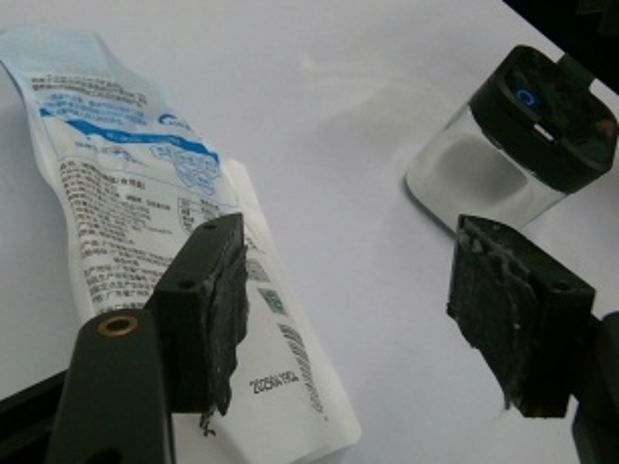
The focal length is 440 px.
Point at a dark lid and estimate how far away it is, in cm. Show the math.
Location: (543, 118)
Opposite edges: (497, 71), (610, 168)
Size in pixels = √((610 - 497)² + (168 - 71)²) = 149 px
Physical size ≈ 7.4 cm
Distance = focal length × physical size / size in pixels = 440 × 7.4 / 149 = 21.9 cm
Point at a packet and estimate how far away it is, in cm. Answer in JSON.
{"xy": [142, 184], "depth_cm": 17.0}
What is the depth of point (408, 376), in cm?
20.6
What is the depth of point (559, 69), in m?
0.248
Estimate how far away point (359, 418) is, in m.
0.185
